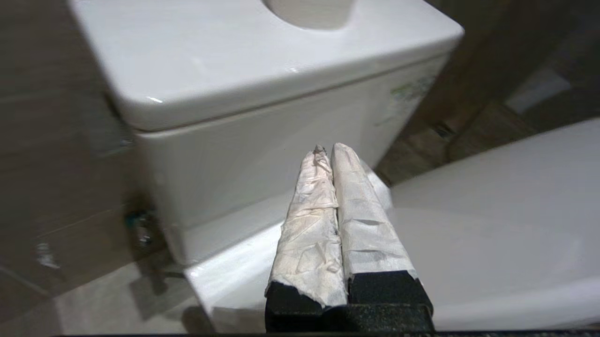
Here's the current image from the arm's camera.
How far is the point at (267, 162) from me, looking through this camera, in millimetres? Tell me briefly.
The depth of the point at (267, 162) is 347 millimetres.
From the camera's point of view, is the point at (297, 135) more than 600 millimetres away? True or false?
false
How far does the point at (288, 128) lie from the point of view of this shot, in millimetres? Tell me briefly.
In this image, the depth of the point at (288, 128) is roughly 322 millimetres.
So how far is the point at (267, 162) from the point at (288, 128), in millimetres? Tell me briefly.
From the point at (267, 162) to the point at (288, 128) it is 49 millimetres.
